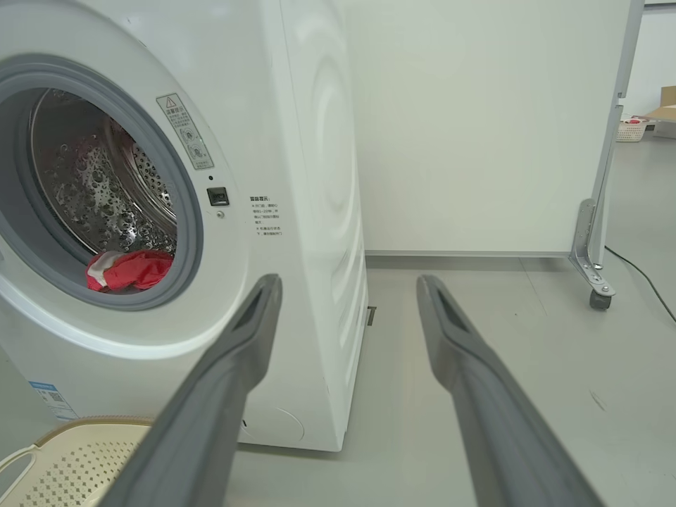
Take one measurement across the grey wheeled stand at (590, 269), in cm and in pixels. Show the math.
Physical span ≈ 25.0 cm
Edge pixels: (578, 210), (599, 309)
Span in pixels = √((599 − 578)² + (309 − 210)²) = 101 px
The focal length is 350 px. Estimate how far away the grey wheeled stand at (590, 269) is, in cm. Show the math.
Distance = focal length × physical span ÷ span in pixels = 350 × 25.0 ÷ 101 = 86.6 cm
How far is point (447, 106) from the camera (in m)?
0.803
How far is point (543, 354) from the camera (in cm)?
71.7
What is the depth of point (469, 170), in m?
0.869
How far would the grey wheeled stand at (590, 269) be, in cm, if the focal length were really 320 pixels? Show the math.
Distance = focal length × physical span ÷ span in pixels = 320 × 25.0 ÷ 101 = 79.2 cm
